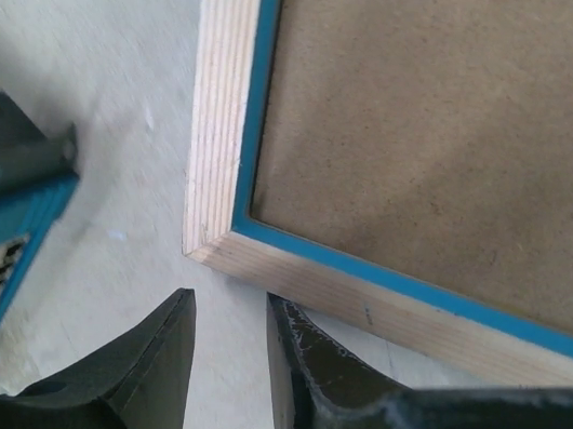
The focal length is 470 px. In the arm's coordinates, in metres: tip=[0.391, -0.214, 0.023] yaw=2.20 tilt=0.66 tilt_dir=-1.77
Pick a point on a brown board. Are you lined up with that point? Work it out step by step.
Brown board: pixel (483, 157)
Spot straight below the gripper: (246, 281)
Gap right in the image ≈ 0.064 m
Gap up in the image ≈ 0.051 m
Image right, in the arm's axes = (cos(yaw), sin(yaw)) = (cos(2.20), sin(2.20)) = (-0.589, 0.808)
Image up, in the arm's axes = (-sin(yaw), cos(yaw)) = (-0.808, -0.589)
Move = gap right × image right + gap up × image up = 0.064 × (-0.589, 0.808) + 0.051 × (-0.808, -0.589) = (-0.079, 0.022) m
Goal = tip + move = (0.391, -0.214) + (-0.079, 0.022) = (0.312, -0.192) m
Length of the move = √((-0.079)² + 0.022²) = 0.082 m
Lined up (within 0.02 m)? 0.082 ≥ 0.02, so no
